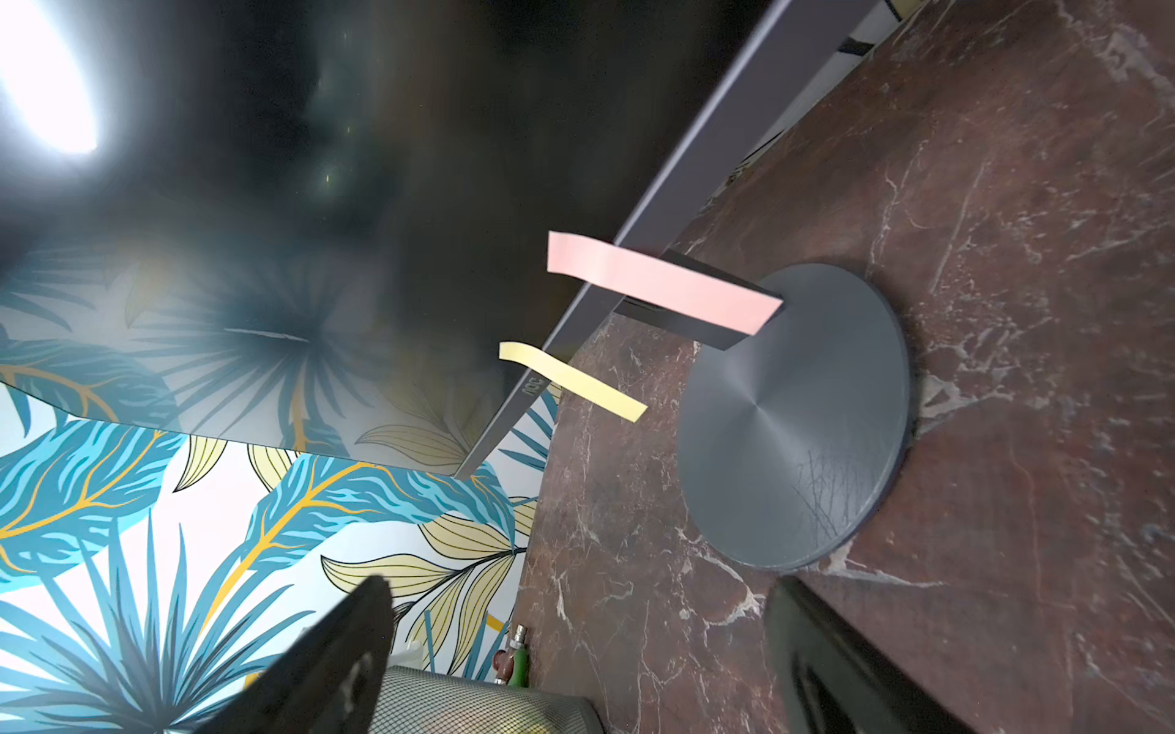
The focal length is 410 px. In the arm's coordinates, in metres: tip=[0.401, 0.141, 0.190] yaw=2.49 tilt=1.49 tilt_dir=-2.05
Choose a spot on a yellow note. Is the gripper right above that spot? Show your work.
Yellow note: at (520, 353)
Going straight down, the gripper lands at: (1055, 712)
Gap right in the image ≈ -0.032 m
Gap up in the image ≈ 0.116 m
Image right, in the arm's axes = (cos(yaw), sin(yaw)) = (cos(2.49), sin(2.49)) = (-0.795, 0.606)
Image up, in the arm's axes = (-sin(yaw), cos(yaw)) = (-0.606, -0.795)
Move = gap right * image right + gap up * image up = -0.032 * (-0.795, 0.606) + 0.116 * (-0.606, -0.795) = (-0.045, -0.112) m
Goal = tip + move = (0.401, 0.141) + (-0.045, -0.112) = (0.356, 0.029) m
Length of the move = sqrt((-0.045)^2 + (-0.112)^2) = 0.121 m
Lined up (within 0.02 m)? 0.121 >= 0.02, so no
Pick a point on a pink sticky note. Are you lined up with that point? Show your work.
Pink sticky note: at (601, 263)
Going straight down, the gripper lands at: (1055, 712)
Gap right in the image ≈ 0.036 m (measured parallel to the ground, though from here the point appears left of the landing spot)
Gap up in the image ≈ 0.085 m
Image right, in the arm's axes = (cos(yaw), sin(yaw)) = (cos(2.49), sin(2.49)) = (-0.795, 0.606)
Image up, in the arm's axes = (-sin(yaw), cos(yaw)) = (-0.606, -0.795)
Move = gap right * image right + gap up * image up = 0.036 * (-0.795, 0.606) + 0.085 * (-0.606, -0.795) = (-0.080, -0.046) m
Goal = tip + move = (0.401, 0.141) + (-0.080, -0.046) = (0.321, 0.095) m
Length of the move = sqrt((-0.080)^2 + (-0.046)^2) = 0.092 m
Lined up (within 0.02 m)? 0.092 >= 0.02, so no
